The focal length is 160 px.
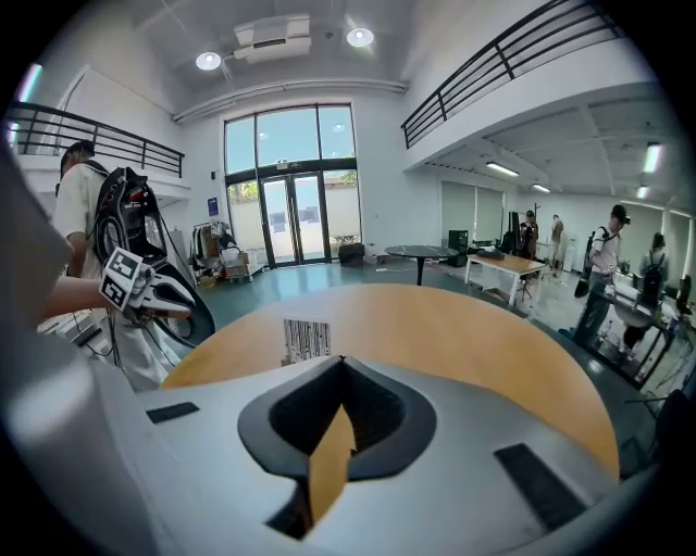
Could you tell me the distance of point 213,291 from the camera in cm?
294.0

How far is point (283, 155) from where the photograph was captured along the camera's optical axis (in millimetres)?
3283

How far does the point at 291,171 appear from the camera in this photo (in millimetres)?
3418

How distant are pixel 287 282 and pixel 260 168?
2.911 m

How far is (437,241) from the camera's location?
13.823 feet

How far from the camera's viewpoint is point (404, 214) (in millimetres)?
3882

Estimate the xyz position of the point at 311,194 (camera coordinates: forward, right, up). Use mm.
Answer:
(3715, -814, 2101)

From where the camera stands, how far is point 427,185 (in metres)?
3.681

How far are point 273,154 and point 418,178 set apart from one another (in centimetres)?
365.9

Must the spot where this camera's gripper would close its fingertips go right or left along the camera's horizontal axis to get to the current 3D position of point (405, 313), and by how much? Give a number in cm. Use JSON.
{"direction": "right", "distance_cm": 19.1}

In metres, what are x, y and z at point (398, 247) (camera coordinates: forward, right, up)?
(1.869, 0.638, 0.396)

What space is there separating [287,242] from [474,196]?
5730 mm

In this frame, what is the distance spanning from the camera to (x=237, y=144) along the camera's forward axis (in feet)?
9.749

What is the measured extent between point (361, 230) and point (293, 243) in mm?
1766

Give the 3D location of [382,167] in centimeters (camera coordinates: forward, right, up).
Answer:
(344.8, 90.4, 272.1)

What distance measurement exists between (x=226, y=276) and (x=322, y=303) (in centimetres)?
356.9

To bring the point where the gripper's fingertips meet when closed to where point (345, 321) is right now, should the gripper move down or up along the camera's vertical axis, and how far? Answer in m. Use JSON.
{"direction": "down", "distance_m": 0.071}

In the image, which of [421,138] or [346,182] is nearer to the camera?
[421,138]

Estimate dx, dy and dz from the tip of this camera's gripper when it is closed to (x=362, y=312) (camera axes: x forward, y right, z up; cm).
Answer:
(40.8, 6.4, -4.9)

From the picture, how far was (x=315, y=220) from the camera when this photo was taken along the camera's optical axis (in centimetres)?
393.5

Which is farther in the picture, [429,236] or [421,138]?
[429,236]

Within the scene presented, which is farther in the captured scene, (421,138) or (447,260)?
(447,260)

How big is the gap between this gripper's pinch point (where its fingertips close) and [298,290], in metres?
2.790

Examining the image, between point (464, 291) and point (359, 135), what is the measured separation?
4079mm

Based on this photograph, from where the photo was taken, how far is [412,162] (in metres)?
2.999
